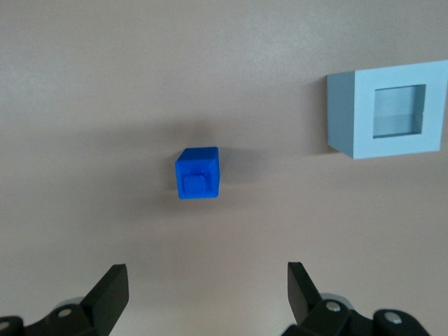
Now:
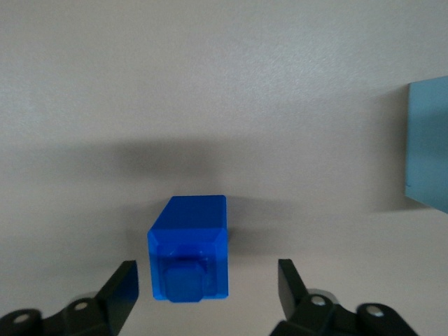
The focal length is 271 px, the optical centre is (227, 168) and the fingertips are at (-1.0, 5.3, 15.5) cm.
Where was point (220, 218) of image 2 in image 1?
[213, 154]
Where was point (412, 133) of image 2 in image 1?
[329, 106]
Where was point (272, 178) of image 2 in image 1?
[246, 135]
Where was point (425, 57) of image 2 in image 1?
[336, 59]
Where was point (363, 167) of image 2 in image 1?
[301, 127]
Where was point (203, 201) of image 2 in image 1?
[204, 150]
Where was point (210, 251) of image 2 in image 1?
[207, 170]
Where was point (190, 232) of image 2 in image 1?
[197, 161]
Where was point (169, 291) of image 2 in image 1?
[186, 190]
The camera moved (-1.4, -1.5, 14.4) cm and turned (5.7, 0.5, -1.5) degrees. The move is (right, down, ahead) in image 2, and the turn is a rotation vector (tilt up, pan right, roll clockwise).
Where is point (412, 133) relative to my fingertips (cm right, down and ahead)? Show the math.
In image 1: (329, 106)
Lens distortion: small
Without the rotation = (329, 106) rotated by (-5.7, -0.5, 1.5) degrees = (326, 137)
Disparity in x = 326 − 412 = -86 px
Pixels from centre = 326 − 227 = 99 px
Depth = (focal length × move right − pixels from centre × move ahead) ÷ disparity = (271 × (-1.4) − 99 × 14.4) ÷ (-86) = (-379.4 − 1425.6) ÷ (-86) = -1805 ÷ (-86) = 21.0 cm
Right of the camera ≈ 14.6 cm
Down from the camera ≈ -2.8 cm
Offset = (right, down, depth) − fingertips = (14.6, -2.8, 21.0) − (-1.0, 5.3, 15.5) = (15.6, -8.1, 5.5) cm
Between the fingers? no
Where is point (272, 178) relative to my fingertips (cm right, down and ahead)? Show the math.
In image 1: (246, 135)
Lens distortion: small
Without the rotation = (246, 135) rotated by (-5.7, -0.5, 1.5) degrees = (244, 163)
Disparity in x = 244 − 272 = -28 px
Pixels from centre = 244 − 227 = 17 px
Depth = (focal length × move right − pixels from centre × move ahead) ÷ disparity = (271 × (-1.4) − 17 × 14.4) ÷ (-28) = (-379.4 − 244.8) ÷ (-28) = -624.2 ÷ (-28) = 22.3 cm
Right of the camera = (x − centre x) × depth ÷ focal length = (272 − 227) × 22.3 ÷ 271 = 3.7 cm
Down from the camera = (y − centre y) × depth ÷ focal length = (178 − 168) × 22.3 ÷ 271 = 0.8 cm
Offset = (right, down, depth) − fingertips = (3.7, 0.8, 22.3) − (-1.0, 5.3, 15.5) = (4.7, -4.5, 6.8) cm
Between the fingers? no
